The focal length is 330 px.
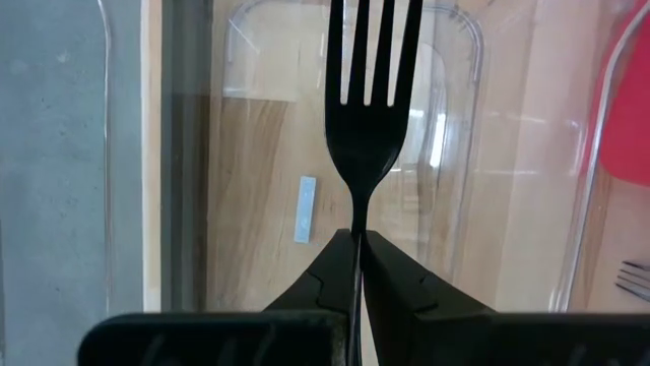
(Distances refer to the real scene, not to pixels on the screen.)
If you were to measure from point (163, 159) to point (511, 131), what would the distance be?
0.654 ft

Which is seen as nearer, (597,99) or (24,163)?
(597,99)

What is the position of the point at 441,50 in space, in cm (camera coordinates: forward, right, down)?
(18.4, 6.4, -7.6)

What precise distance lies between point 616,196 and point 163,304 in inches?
10.78

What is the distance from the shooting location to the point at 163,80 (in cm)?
17.9

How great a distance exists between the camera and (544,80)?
0.184 m

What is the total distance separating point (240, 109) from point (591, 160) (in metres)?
0.206

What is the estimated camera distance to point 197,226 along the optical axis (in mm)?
199

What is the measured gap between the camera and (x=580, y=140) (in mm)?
187

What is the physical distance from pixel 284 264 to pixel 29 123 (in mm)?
1319

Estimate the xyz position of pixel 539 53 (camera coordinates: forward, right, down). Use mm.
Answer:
(182, 118, -74)

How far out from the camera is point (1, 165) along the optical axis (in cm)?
109.8

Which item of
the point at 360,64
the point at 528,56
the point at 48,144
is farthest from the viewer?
the point at 48,144

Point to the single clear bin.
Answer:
[254,132]

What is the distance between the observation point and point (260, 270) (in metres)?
0.205

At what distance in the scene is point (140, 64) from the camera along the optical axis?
0.180 metres

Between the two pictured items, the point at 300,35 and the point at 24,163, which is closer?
the point at 300,35

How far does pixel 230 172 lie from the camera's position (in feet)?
0.649
